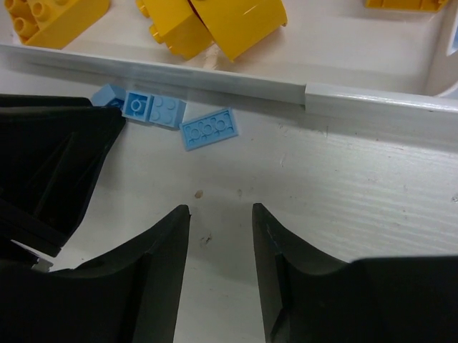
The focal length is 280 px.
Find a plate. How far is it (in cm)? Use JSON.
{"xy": [209, 128], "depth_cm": 16.0}
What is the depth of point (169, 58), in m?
0.164
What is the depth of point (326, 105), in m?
0.120
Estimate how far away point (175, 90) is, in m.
0.166
